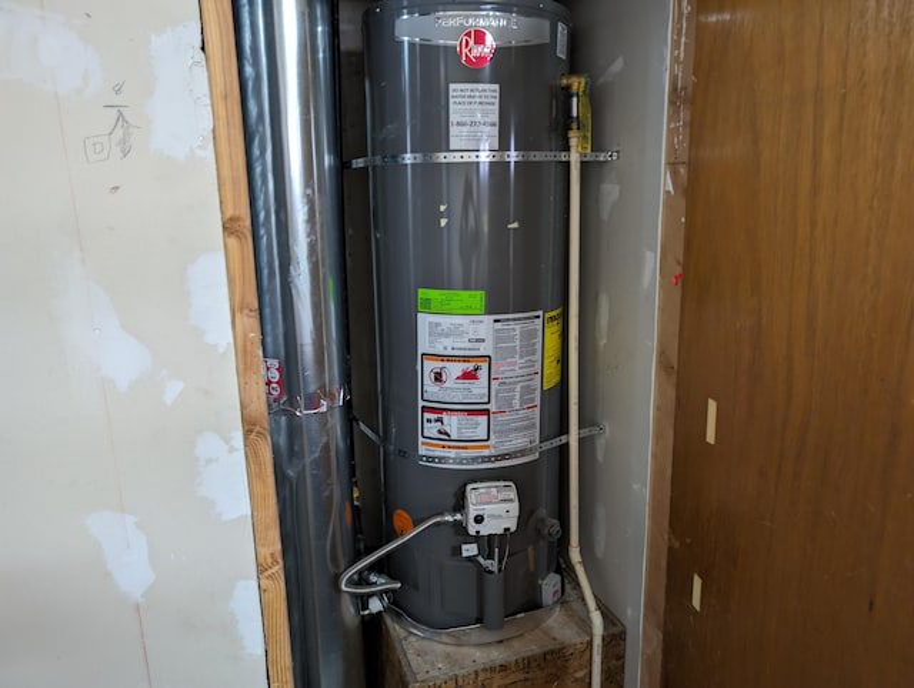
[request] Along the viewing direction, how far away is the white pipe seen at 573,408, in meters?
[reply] Close to 2.1 m.
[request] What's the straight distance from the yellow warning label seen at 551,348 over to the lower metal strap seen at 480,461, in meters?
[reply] Looks like 0.4 m.
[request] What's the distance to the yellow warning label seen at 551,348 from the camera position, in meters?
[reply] 2.1 m, roughly.
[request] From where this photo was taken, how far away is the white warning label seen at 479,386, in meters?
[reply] Close to 2.0 m.
